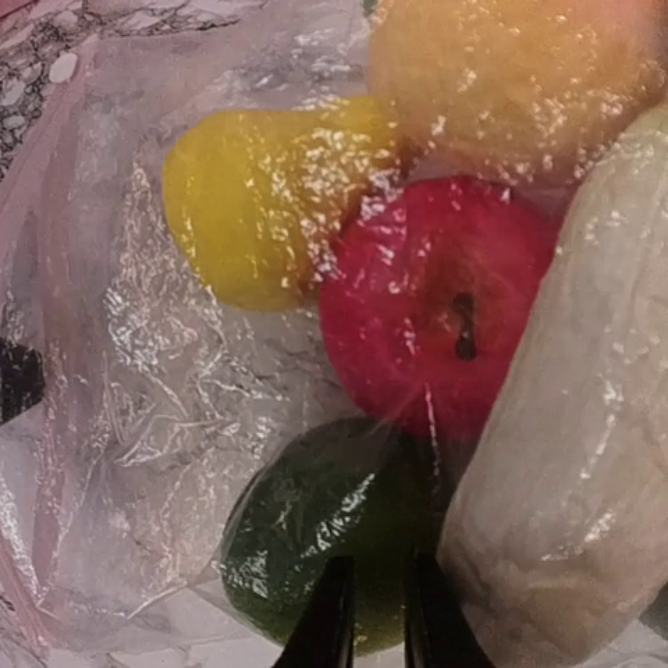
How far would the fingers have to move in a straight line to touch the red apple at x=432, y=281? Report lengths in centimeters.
6.8 cm

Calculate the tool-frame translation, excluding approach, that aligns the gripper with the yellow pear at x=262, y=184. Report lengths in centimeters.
left 3.0 cm and up 6.9 cm

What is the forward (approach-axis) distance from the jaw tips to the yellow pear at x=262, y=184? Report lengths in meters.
0.062 m

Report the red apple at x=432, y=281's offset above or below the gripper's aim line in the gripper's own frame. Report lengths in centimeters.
up 4.7 cm

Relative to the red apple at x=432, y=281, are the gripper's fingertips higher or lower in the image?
lower

